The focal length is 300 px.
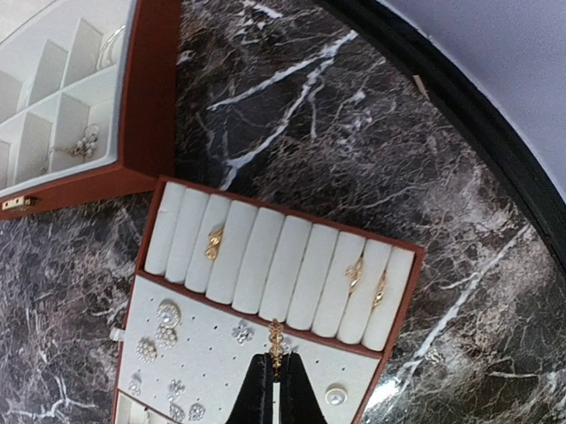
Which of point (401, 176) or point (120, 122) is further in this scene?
point (401, 176)

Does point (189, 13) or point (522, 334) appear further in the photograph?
point (189, 13)

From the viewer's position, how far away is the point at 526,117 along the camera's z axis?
0.18m

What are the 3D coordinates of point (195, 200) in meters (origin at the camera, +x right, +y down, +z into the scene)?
(-0.046, -0.007, 0.170)

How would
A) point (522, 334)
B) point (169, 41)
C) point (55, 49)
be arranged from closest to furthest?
point (522, 334), point (169, 41), point (55, 49)

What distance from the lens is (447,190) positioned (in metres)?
0.16

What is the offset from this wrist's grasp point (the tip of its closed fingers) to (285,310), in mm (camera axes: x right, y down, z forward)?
(5, -1, 59)

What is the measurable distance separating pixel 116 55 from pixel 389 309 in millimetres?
284

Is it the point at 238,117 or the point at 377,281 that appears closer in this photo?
the point at 377,281

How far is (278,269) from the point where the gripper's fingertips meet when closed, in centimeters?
6.6

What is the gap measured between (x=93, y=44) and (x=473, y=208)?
33.0 centimetres

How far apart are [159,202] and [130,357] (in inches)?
4.05

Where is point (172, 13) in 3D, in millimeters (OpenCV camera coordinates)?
(-82, -160, 198)

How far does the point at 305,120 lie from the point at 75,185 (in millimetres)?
150

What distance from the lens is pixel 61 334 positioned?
0.21 m

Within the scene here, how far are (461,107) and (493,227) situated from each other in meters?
0.09

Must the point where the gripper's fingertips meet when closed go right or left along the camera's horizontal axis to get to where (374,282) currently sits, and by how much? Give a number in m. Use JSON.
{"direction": "right", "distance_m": 0.050}

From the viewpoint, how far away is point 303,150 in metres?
0.18

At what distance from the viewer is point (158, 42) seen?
18.0 cm

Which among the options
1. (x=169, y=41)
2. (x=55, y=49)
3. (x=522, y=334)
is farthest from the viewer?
(x=55, y=49)

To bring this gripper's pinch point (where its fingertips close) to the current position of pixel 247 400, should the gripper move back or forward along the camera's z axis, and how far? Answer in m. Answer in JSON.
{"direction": "back", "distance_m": 0.029}

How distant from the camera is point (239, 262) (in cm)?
16.0

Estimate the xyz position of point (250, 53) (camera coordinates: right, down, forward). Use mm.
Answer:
(-17, -114, 197)

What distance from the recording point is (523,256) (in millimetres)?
146

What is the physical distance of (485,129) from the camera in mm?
177

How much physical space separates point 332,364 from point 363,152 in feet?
0.40

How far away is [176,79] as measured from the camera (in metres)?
0.21
